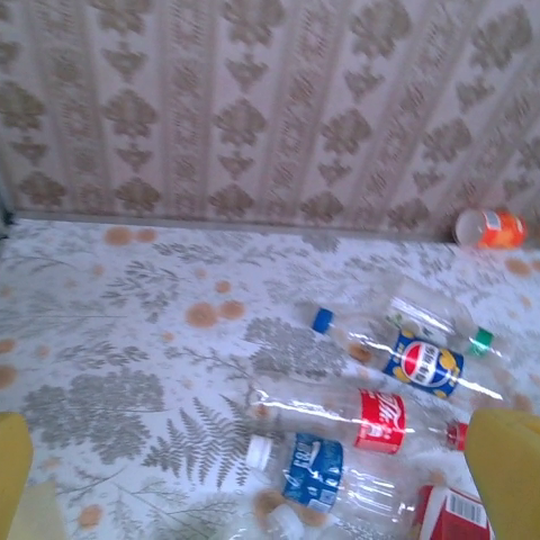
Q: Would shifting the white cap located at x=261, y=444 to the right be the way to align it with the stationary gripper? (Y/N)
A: N.
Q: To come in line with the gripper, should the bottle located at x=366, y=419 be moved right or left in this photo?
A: Left.
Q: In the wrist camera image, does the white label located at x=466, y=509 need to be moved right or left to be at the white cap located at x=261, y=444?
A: Left.
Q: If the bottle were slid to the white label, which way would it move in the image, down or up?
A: Down.
